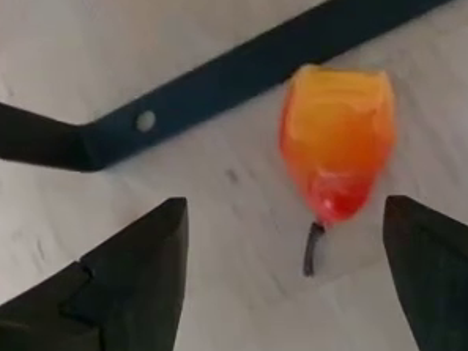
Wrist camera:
true width of the orange-yellow pear-shaped fruit at (336, 134) (centimetres) = 2.4
the orange-yellow pear-shaped fruit at (336, 134) actual length (centimetres) = 3.5
depth at the orange-yellow pear-shaped fruit at (336, 134) (centimetres) = 10.6
